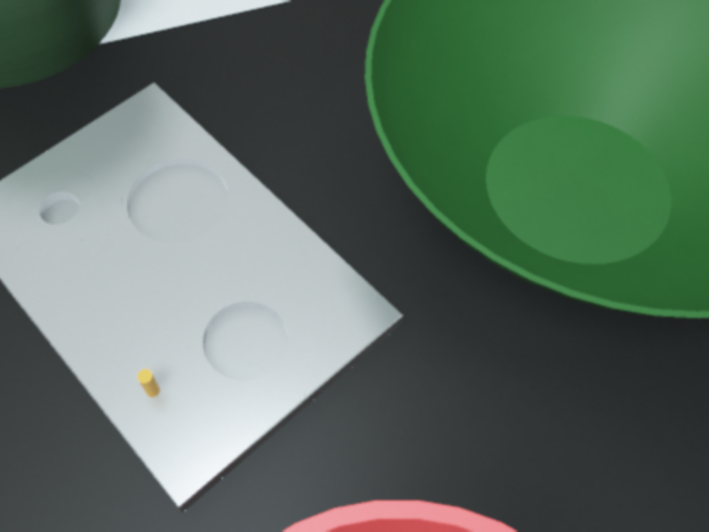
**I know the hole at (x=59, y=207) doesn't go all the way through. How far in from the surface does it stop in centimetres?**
0.6 cm

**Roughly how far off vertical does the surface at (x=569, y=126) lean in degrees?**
90 deg

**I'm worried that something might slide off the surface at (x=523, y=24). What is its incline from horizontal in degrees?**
50 deg

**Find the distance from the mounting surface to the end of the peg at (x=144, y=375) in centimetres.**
1.4 cm

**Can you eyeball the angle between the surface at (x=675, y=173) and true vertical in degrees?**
45 deg

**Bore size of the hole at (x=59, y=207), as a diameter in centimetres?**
1.5 cm

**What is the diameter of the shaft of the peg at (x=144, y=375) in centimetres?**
0.5 cm

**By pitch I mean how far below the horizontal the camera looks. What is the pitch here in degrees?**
61 deg

